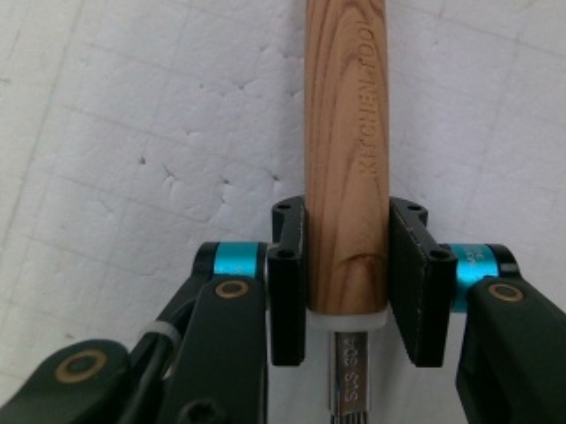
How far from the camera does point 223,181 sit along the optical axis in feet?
0.371

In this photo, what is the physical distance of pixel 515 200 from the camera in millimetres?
107

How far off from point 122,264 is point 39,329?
3.1 centimetres

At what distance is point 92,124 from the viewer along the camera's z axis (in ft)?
0.379

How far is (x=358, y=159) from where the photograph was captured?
0.078m

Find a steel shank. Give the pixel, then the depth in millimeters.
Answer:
(351, 375), 78 millimeters

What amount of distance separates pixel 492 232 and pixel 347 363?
62 mm

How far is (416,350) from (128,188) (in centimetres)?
8.9

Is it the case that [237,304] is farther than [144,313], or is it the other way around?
[144,313]

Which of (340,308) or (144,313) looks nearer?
(340,308)

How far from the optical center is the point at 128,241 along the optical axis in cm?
11.5

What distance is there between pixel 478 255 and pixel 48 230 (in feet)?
0.377

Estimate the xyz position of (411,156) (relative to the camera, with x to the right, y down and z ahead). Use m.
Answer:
(0.037, -0.016, 0.109)

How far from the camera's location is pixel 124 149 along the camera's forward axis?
11.5 cm

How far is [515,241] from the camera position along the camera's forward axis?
0.107m

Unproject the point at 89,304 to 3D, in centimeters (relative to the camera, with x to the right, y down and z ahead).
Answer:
(-5.6, 2.7, 11.5)

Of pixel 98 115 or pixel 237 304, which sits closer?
pixel 237 304

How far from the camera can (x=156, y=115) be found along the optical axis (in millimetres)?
114
